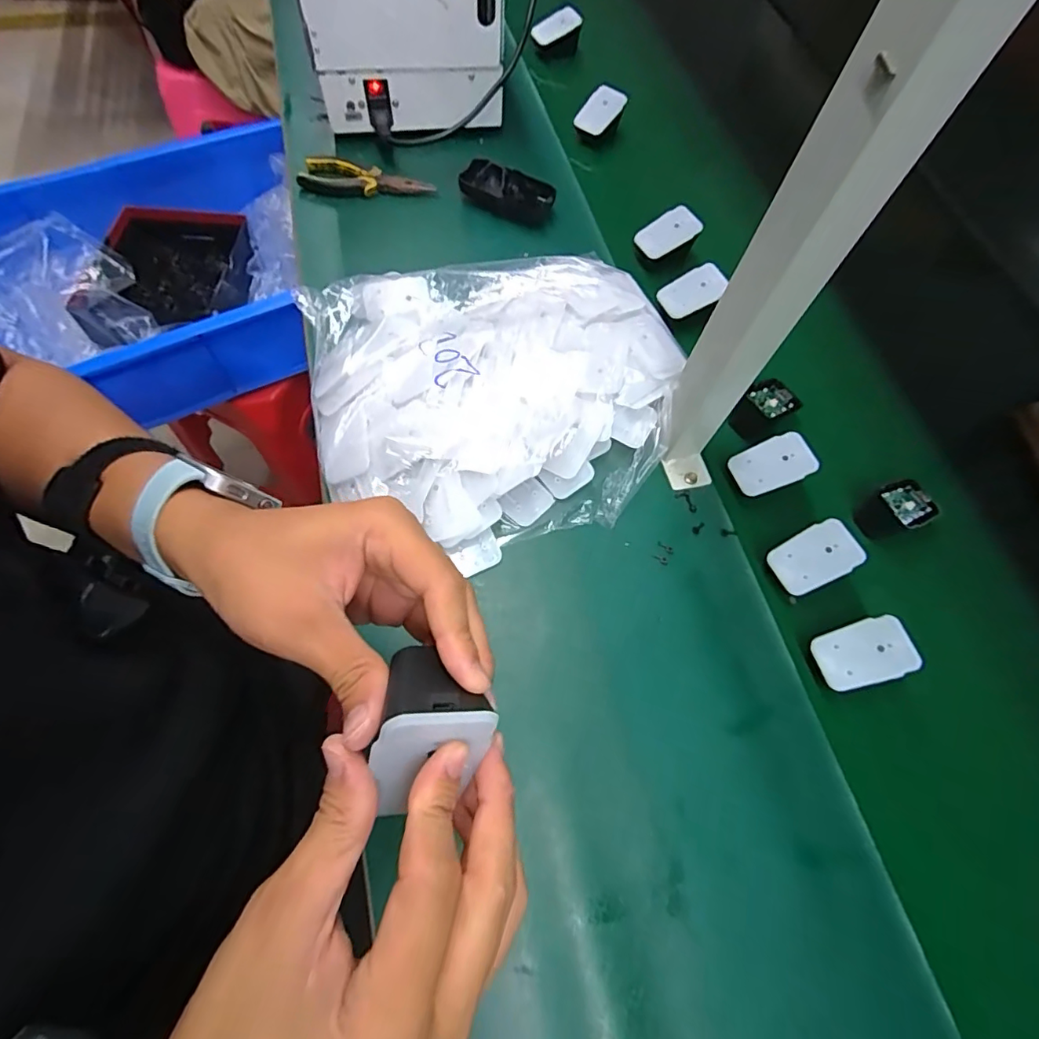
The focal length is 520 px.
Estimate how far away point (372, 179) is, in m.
0.609
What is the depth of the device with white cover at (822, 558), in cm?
43.6
